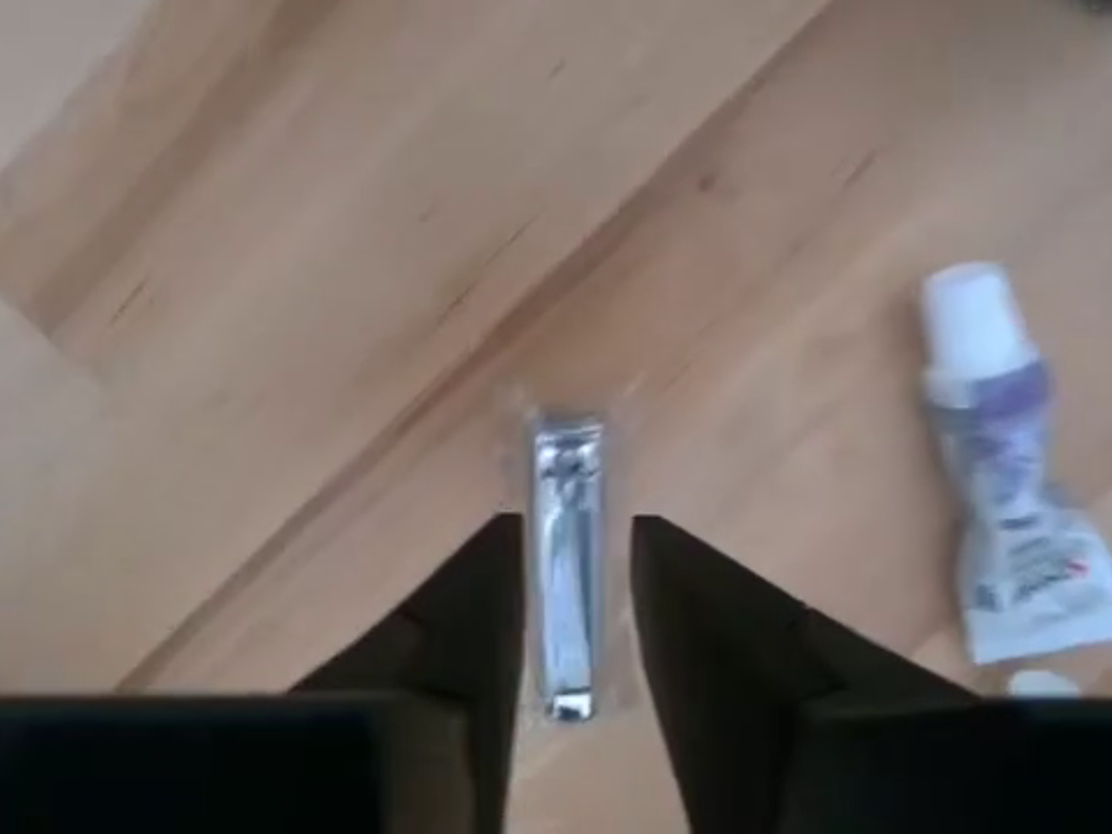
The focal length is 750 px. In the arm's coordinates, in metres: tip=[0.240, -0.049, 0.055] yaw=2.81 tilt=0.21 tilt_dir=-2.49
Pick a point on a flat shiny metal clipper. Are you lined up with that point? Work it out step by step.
Flat shiny metal clipper: at (568, 557)
Going straight down, the gripper lands at: (528, 462)
Error right in the picture ≈ 0.009 m
Error up in the picture ≈ -0.022 m
Picture right, in the arm's axes = (cos(yaw), sin(yaw)) = (cos(2.81), sin(2.81)) = (-0.946, 0.326)
Picture up, in the arm's axes = (-sin(yaw), cos(yaw)) = (-0.326, -0.946)
Move = error right * picture right + error up * picture up = 0.009 * (-0.946, 0.326) + (-0.022) * (-0.326, -0.946) = (-0.001, 0.024) m
Target = tip + move = (0.240, -0.049) + (-0.001, 0.024) = (0.239, -0.025) m
Length of the move = sqrt((-0.001)^2 + 0.024^2) = 0.024 m
Lined up (within 0.02 m)? 0.024 >= 0.02, so no
